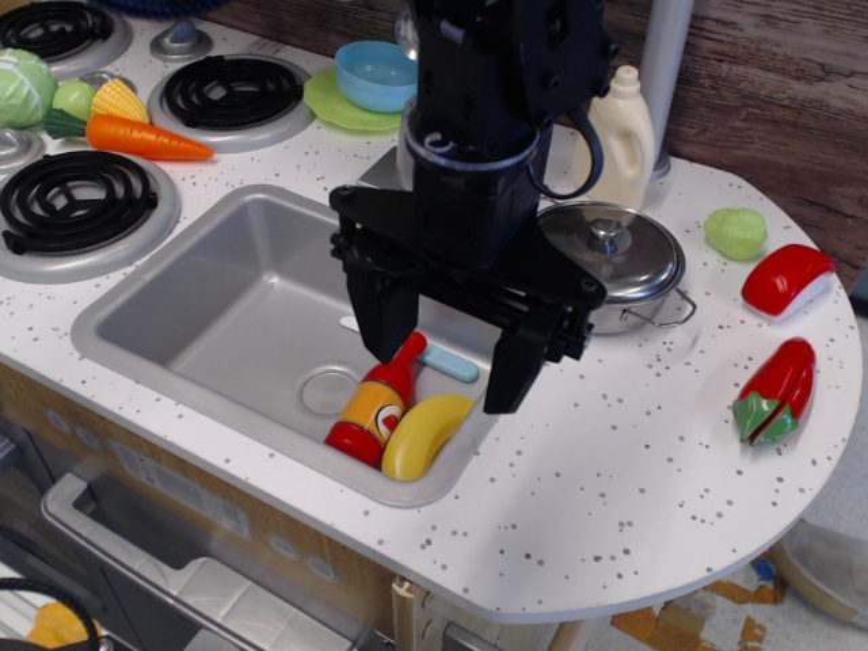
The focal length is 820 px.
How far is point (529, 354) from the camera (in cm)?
27.5
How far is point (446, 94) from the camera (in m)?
0.228
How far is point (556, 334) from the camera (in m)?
0.276
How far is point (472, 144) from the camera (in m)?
0.230
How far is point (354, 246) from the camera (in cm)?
29.4
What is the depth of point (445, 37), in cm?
21.7
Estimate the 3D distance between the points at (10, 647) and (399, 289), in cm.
17.6
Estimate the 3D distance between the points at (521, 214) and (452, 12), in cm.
7.8
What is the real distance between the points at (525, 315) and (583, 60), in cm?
8.6
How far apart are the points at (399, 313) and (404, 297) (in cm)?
0.7
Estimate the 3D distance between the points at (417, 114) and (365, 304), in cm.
8.1
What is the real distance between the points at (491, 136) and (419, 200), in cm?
3.8
